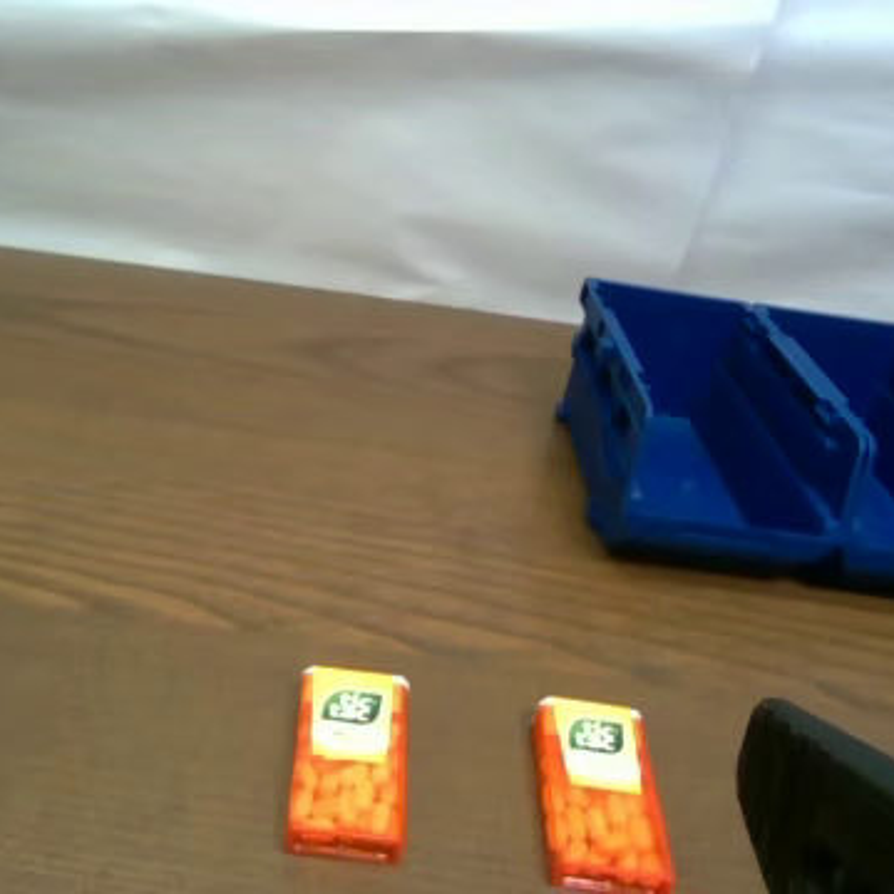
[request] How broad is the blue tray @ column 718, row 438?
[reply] 16.1 cm
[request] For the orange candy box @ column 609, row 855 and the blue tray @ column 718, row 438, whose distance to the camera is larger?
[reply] the blue tray
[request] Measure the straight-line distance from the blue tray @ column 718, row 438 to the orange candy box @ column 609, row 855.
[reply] 28.2 cm
